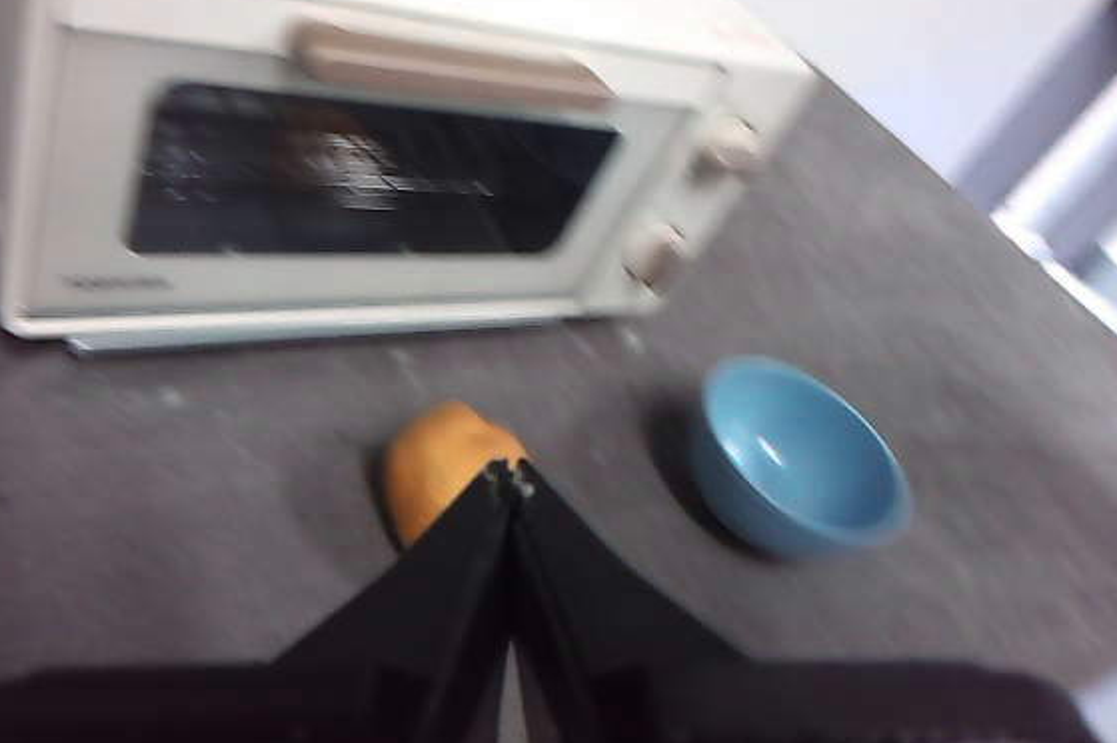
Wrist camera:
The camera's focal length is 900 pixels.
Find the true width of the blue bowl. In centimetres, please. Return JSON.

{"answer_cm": 11.4}

